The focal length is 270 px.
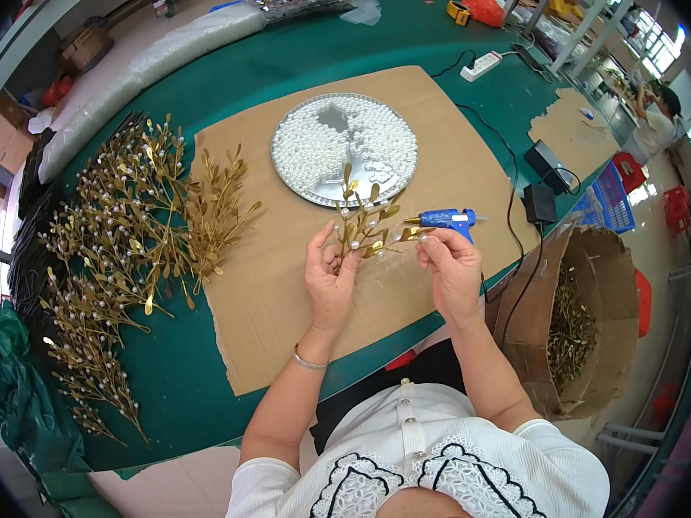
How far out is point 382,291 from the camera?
406 mm

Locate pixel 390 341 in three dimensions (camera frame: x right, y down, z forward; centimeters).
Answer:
(7.1, 12.9, 39.8)

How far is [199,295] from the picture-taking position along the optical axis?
0.392 m

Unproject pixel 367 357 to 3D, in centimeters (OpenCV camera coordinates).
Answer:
(3.4, 15.3, 39.0)

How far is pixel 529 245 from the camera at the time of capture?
0.432m

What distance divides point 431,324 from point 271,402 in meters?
0.275

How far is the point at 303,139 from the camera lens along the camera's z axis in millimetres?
443

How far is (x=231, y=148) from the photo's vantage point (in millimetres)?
462

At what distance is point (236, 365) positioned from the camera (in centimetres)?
37.2

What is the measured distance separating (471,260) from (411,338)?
180mm

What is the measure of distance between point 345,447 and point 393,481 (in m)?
0.088

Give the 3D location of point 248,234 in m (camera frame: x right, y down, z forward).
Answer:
(-0.159, -0.040, 0.414)

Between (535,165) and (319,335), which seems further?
(535,165)

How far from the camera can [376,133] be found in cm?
45.0

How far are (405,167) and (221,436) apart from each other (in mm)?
572

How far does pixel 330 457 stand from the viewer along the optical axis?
0.760 feet

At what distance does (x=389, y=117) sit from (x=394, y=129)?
0.035 metres

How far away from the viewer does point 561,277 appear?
0.731 meters

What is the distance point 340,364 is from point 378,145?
0.376 meters
